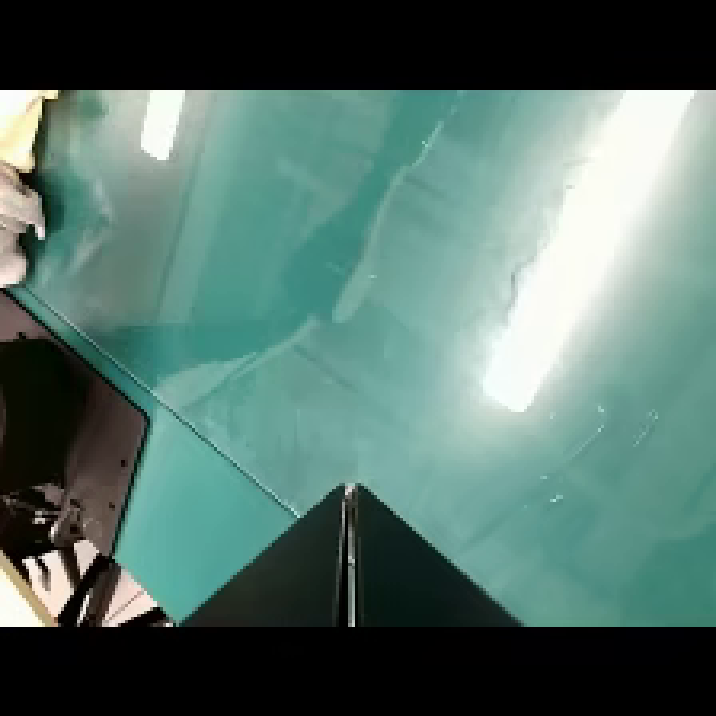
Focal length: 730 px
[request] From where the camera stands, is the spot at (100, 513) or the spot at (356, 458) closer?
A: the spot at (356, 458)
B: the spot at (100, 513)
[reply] A
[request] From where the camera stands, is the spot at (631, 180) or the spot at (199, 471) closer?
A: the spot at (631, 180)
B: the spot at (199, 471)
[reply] A
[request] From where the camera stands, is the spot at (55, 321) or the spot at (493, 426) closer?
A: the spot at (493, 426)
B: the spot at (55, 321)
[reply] A
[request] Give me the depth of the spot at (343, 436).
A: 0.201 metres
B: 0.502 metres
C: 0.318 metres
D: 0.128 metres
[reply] B
